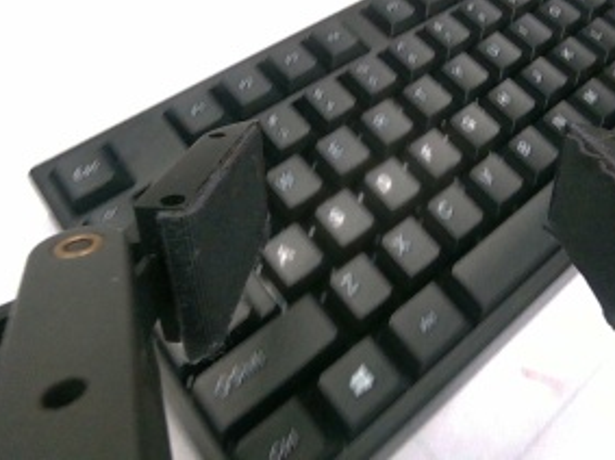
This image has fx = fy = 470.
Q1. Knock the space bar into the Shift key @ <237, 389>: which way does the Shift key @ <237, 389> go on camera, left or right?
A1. left

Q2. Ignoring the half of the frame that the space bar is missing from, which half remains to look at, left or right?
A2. right

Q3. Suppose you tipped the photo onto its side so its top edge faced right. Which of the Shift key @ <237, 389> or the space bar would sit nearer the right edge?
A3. the space bar

